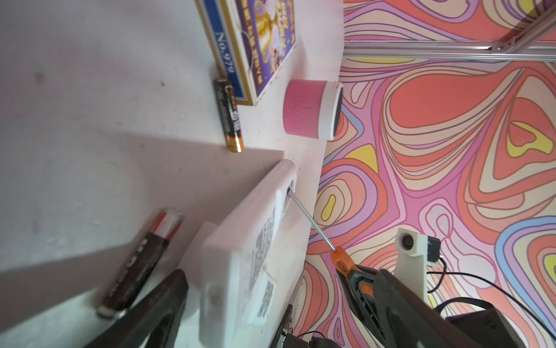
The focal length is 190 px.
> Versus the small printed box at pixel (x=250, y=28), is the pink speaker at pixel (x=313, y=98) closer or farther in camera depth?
farther
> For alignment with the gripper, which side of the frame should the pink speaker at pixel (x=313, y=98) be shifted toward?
left
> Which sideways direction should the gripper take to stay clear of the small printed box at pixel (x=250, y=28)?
right
